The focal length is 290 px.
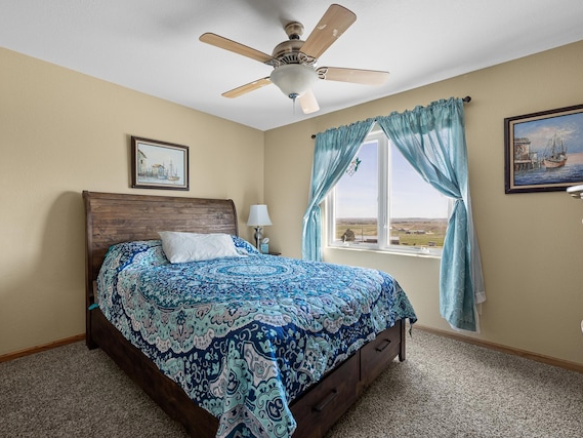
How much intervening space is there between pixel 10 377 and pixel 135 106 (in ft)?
8.57

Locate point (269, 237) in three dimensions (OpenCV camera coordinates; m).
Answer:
(-0.34, 0.29, 4.41)

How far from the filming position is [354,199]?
359 cm

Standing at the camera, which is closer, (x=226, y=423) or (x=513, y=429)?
(x=226, y=423)

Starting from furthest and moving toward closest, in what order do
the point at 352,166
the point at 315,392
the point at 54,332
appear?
the point at 352,166 → the point at 54,332 → the point at 315,392

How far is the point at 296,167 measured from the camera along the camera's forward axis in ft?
13.3

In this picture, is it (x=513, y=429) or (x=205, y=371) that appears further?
(x=513, y=429)

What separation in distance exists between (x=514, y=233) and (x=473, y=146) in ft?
2.80

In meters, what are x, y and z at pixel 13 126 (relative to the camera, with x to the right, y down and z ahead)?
(-2.31, -0.77, 2.36)

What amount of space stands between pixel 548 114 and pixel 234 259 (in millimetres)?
2980

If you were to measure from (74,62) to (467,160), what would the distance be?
3672 mm

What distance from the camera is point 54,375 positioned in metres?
2.12

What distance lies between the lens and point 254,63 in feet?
8.31

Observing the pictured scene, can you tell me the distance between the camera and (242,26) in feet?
6.72

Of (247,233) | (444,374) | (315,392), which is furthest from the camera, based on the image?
(247,233)

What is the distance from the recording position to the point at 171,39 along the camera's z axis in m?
2.20

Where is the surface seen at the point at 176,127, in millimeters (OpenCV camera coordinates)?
(-1380, -1095, 3418)

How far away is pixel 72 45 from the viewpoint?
7.47 feet

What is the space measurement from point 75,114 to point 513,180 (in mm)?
4003

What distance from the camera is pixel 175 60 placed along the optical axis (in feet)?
8.18

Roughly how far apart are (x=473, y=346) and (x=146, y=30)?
149 inches

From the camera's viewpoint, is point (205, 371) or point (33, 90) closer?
point (205, 371)

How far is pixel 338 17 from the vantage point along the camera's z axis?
1.53 meters
